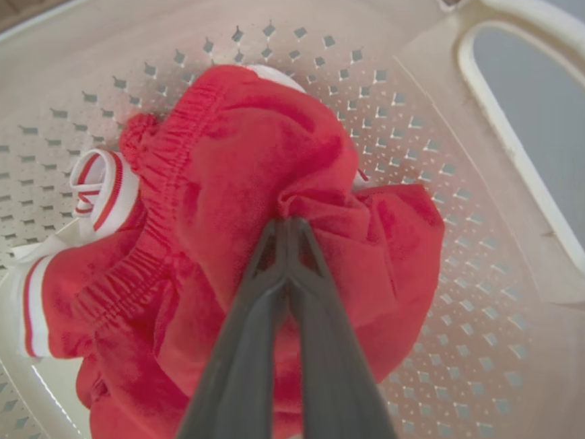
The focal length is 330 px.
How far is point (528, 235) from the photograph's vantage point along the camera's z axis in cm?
14.3

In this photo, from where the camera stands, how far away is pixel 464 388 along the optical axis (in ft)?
0.587

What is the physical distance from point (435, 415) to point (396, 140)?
0.502ft

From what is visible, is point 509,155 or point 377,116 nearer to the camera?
point 509,155

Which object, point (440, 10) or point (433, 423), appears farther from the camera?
point (433, 423)

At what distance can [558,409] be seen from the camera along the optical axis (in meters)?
0.137

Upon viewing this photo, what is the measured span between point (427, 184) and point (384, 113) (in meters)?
0.047

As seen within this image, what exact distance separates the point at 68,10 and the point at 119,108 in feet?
0.184

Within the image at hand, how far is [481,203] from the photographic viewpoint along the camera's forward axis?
160 millimetres

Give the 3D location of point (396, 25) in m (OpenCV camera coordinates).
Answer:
(0.042, -0.079, 0.130)

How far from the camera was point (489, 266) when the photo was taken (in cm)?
17.4

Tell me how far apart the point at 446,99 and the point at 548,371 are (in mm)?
130

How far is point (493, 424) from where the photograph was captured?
155mm

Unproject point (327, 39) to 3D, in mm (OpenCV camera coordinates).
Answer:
(16, -83, 149)

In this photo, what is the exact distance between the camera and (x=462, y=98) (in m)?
0.136

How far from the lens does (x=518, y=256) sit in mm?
154

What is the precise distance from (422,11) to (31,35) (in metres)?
0.133

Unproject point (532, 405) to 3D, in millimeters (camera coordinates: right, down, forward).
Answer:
(108, 84, 146)

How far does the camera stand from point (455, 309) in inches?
8.05

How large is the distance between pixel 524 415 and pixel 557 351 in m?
0.033
